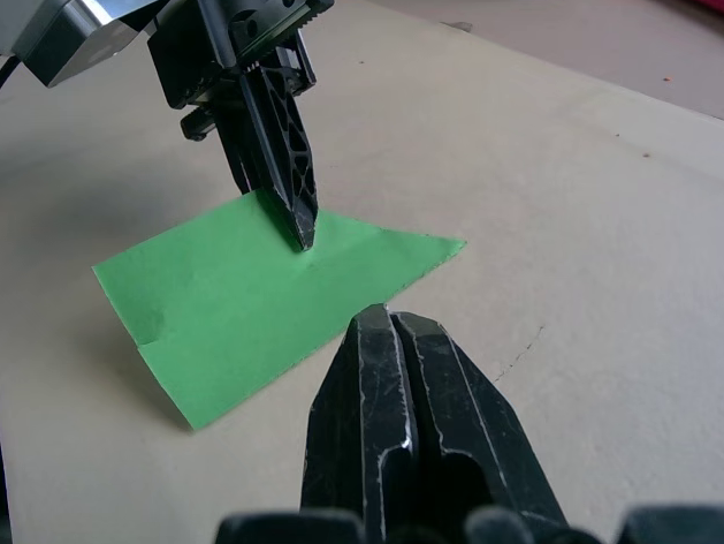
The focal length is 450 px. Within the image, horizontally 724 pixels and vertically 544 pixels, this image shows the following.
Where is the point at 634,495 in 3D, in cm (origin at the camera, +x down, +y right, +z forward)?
(7.0, 8.6, 14.1)

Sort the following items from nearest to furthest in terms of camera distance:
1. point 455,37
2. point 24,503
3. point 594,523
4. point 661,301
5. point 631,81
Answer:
1. point 594,523
2. point 24,503
3. point 661,301
4. point 631,81
5. point 455,37

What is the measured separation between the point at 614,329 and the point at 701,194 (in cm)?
10.3

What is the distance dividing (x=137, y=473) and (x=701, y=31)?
455 millimetres

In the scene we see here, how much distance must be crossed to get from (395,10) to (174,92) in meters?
0.317

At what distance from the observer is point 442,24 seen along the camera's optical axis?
1.314 feet

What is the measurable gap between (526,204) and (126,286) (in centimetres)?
19.3

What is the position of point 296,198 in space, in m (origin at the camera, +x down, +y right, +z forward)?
(-0.032, -0.029, 0.198)

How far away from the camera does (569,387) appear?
16.8 centimetres

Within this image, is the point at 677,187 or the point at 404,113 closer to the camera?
the point at 677,187

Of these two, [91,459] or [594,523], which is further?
[91,459]

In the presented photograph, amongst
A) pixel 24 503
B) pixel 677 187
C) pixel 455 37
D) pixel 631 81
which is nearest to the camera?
pixel 24 503

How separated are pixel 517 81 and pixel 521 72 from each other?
0.014m

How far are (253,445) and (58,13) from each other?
0.161m

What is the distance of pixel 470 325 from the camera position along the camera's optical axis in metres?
0.191

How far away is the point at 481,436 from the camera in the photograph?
0.201 ft

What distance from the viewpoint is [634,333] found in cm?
18.0

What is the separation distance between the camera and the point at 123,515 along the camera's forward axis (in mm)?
155

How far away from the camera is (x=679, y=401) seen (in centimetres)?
15.9

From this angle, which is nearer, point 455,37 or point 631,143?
point 631,143

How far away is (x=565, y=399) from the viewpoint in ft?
0.542

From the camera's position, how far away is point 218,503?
154 mm

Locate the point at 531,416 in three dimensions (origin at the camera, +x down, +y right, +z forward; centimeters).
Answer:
(5.2, 6.1, 16.2)
